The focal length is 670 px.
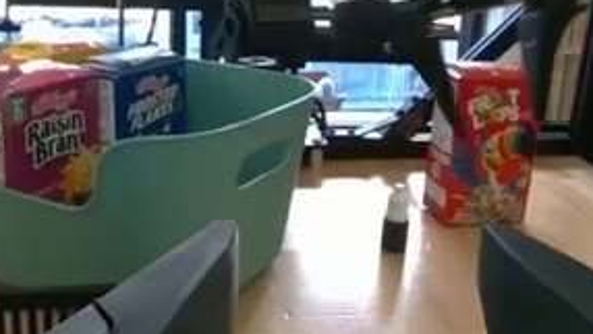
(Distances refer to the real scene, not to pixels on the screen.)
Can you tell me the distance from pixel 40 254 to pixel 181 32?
76.3cm

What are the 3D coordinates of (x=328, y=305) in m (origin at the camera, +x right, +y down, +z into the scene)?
(0.020, 0.085, 0.415)

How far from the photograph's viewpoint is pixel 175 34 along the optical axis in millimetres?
1071

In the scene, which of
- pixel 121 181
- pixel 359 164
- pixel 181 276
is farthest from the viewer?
pixel 359 164

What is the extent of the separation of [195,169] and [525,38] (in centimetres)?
23.6

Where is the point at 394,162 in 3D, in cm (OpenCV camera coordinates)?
(9.8, -0.5, 67.5)

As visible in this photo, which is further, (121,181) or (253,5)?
(253,5)

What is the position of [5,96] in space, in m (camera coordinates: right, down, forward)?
(-0.161, -0.039, 0.367)

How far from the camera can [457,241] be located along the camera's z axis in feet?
1.67

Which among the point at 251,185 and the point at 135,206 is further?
the point at 251,185

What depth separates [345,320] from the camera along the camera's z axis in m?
0.40

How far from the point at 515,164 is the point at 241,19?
26.8 cm

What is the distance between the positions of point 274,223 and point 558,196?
312mm

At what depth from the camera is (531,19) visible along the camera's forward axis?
42.2 cm

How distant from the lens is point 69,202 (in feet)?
1.39

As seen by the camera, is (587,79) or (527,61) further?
(587,79)

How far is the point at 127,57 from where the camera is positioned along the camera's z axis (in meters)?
0.45

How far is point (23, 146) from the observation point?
0.38 m

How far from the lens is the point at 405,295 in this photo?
431mm

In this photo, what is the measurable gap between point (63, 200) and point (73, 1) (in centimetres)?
69.8

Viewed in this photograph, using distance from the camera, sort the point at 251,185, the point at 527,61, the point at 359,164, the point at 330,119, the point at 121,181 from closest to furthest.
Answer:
the point at 121,181
the point at 251,185
the point at 527,61
the point at 359,164
the point at 330,119

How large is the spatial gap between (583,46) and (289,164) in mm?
433

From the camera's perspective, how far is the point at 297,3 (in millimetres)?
607
